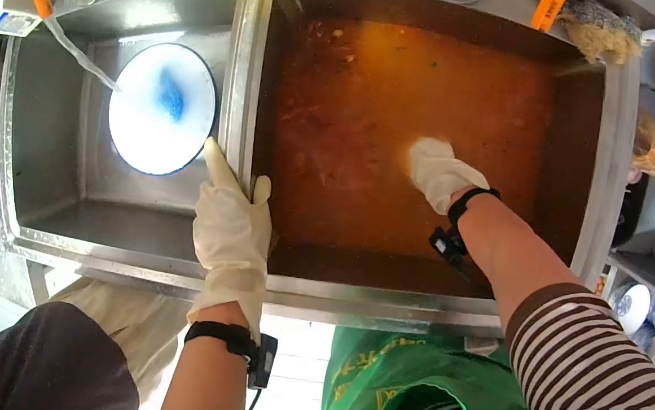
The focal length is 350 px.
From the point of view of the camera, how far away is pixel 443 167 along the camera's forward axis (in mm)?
549

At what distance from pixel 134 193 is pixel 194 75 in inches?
12.73

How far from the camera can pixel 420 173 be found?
57.5cm

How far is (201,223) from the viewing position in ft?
1.47

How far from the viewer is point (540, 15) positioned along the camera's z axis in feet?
0.76

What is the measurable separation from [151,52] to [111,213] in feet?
1.28

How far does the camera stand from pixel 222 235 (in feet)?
1.42

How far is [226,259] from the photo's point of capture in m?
0.42

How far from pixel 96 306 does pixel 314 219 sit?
40.2 centimetres

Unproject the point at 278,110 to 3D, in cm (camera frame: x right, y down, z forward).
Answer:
(-8.4, -16.3, 58.1)

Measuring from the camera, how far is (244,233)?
1.394 ft

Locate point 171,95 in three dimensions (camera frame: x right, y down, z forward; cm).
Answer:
(-29.2, -20.9, 58.3)

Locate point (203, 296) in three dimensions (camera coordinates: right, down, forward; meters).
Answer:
(-0.148, 0.106, 0.384)

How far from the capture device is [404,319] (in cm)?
47.3

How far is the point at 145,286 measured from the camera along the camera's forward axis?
1.640ft
